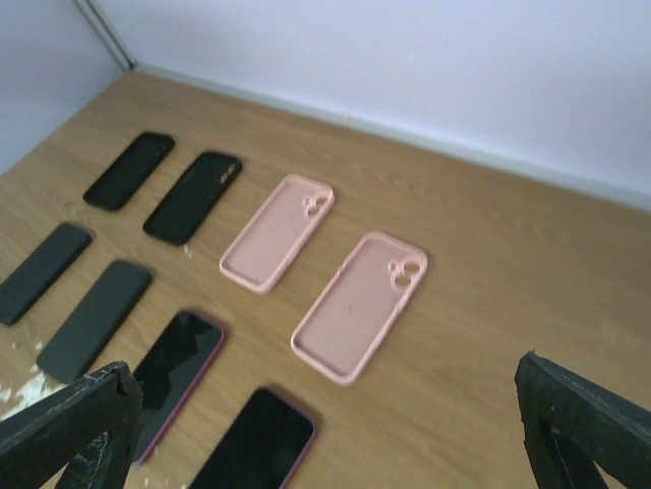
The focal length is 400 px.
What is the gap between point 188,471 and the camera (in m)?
0.349

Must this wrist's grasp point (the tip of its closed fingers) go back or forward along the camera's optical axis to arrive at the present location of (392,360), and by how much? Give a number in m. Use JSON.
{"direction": "forward", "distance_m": 0.266}

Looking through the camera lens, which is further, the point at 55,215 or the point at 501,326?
the point at 55,215

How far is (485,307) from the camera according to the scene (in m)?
0.368

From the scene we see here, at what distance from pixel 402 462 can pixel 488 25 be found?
386mm

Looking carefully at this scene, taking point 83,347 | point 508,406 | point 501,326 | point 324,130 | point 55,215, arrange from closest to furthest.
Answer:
point 508,406 < point 501,326 < point 83,347 < point 324,130 < point 55,215

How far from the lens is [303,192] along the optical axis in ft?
1.623

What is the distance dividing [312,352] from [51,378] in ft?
0.978

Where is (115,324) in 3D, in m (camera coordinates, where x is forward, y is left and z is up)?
(0.448, 0.240, -0.089)

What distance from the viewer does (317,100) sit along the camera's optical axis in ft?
1.920

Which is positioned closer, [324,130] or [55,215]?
[324,130]

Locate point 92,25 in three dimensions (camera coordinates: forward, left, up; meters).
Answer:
(0.763, 0.456, 0.426)

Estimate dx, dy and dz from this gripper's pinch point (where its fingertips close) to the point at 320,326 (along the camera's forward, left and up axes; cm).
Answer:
(30.0, 0.7, -4.7)

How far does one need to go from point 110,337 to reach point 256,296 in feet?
0.572

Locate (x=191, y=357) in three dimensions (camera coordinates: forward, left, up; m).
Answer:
(0.399, 0.136, -0.112)

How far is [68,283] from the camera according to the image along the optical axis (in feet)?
1.665

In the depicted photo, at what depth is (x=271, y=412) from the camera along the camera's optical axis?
353 mm

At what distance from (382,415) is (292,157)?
0.345 meters

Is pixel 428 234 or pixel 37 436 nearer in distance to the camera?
pixel 37 436

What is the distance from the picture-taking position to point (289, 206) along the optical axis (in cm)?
48.7

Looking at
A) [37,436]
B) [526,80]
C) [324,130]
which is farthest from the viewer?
[324,130]

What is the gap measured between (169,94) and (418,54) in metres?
0.477

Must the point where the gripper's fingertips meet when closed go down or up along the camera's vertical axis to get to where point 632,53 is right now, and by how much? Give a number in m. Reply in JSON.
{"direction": "up", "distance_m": 0.187}

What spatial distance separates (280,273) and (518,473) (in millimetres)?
277

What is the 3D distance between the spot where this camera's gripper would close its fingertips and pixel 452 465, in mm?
270

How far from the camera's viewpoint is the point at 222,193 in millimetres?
530

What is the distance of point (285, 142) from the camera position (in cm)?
56.0
